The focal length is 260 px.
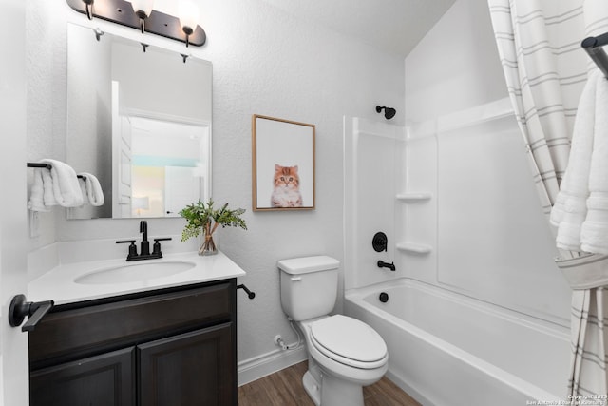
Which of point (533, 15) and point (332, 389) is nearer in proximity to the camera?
point (533, 15)

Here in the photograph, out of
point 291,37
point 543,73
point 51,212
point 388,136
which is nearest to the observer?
point 543,73

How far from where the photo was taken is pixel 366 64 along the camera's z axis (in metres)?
2.18

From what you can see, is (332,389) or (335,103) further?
(335,103)

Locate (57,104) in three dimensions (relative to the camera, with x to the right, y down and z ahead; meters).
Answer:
(-1.16, -0.47, 1.25)

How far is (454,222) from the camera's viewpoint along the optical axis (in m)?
2.01

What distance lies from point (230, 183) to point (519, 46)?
155 cm

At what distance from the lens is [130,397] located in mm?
956

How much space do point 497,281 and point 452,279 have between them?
0.30 meters

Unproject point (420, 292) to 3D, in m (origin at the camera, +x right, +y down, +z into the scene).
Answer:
(0.97, 0.75, 2.21)

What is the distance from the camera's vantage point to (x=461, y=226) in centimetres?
197

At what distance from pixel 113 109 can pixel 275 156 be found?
91 cm

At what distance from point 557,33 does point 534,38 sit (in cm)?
9

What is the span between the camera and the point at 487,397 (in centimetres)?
121

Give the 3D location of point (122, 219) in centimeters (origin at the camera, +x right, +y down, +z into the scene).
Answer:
(-95, 8, 139)

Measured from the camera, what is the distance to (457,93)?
2.01m

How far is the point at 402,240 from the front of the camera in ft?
7.76

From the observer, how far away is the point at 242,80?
1.68m

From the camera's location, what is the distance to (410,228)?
2346 mm

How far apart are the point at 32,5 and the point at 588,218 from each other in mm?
2080

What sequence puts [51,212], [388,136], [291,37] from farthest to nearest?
[388,136], [291,37], [51,212]

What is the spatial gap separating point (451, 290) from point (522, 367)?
575 millimetres

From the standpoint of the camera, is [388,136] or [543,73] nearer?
[543,73]
